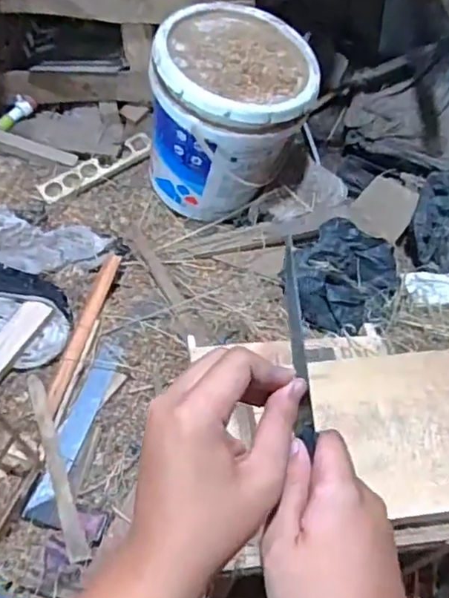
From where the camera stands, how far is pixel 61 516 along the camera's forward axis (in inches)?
34.06

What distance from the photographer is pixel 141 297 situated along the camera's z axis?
1075 mm

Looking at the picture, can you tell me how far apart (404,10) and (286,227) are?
854 mm

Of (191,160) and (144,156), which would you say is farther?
(144,156)

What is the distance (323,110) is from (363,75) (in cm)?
15.3

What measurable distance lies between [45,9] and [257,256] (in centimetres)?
65.6

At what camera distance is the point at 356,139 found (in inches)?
51.92

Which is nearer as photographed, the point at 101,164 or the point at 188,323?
the point at 188,323

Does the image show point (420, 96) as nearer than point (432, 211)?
No

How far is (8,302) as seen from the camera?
1.00 metres

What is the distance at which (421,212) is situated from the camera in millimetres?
1153

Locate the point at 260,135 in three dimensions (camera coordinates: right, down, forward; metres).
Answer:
(0.063, -0.289, 0.992)

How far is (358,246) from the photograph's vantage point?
1.12 meters

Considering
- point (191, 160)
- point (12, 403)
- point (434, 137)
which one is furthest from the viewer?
point (434, 137)

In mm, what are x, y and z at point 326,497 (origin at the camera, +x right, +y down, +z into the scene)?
(58, 112, 331)

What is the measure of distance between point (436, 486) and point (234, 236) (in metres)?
0.68

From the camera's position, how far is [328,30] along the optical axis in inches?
60.89

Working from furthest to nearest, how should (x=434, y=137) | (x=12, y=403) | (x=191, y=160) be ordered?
1. (x=434, y=137)
2. (x=191, y=160)
3. (x=12, y=403)

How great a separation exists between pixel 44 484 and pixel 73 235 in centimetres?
47.7

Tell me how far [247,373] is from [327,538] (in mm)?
99

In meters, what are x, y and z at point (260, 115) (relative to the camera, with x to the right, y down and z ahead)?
(0.061, -0.311, 0.948)

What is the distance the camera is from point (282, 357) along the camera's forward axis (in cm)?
77.6

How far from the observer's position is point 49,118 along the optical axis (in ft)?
4.39
